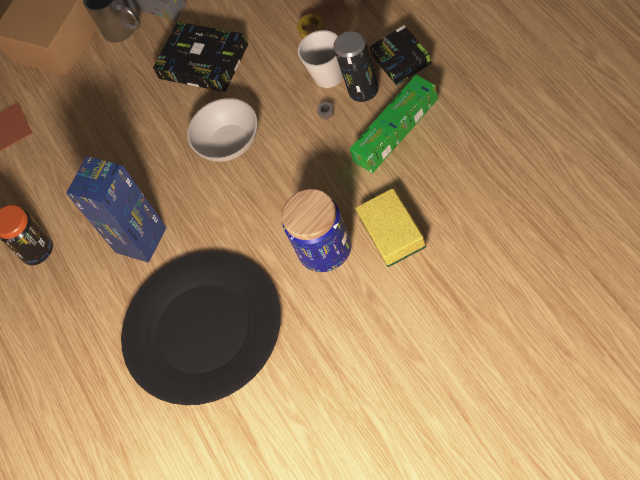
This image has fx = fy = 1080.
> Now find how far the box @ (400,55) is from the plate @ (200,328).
Between the plate @ (200,328) and the box @ (400,55), the distance is 1.9 ft.
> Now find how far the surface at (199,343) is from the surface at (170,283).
Between the surface at (170,283) and the surface at (199,343), the distance is 0.4 ft.
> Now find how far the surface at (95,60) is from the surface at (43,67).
Between the surface at (43,67) and the surface at (95,60), the distance is 0.3 ft.
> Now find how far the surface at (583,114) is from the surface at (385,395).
Between the surface at (385,395) and the surface at (583,114), the distance is 1.8 ft.
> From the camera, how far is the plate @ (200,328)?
In camera coordinates, the plate @ (200,328) has a depth of 5.6 ft.
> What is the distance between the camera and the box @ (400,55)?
The image puts the box @ (400,55) at a depth of 6.0 ft.
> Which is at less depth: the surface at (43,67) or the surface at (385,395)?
Of the surface at (43,67) and the surface at (385,395), the camera is closer to the surface at (385,395).
